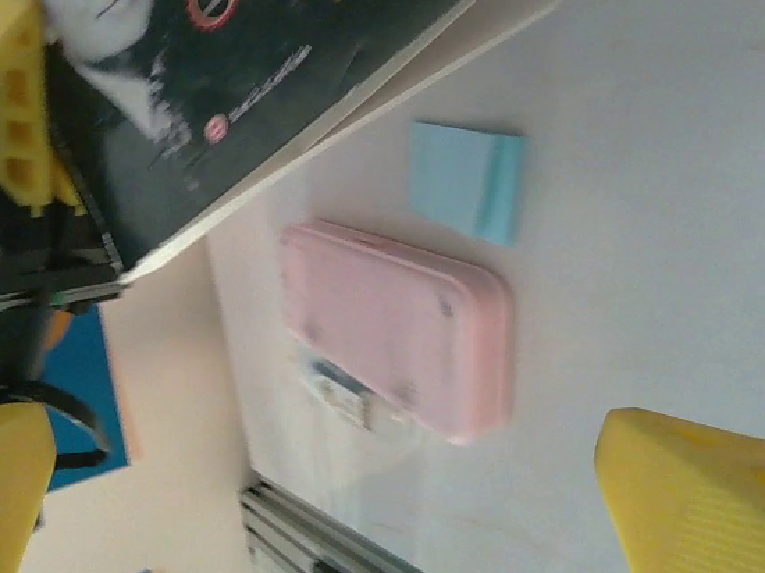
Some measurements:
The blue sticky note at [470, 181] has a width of 2.0 in.
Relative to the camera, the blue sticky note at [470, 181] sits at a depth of 10.7 in.
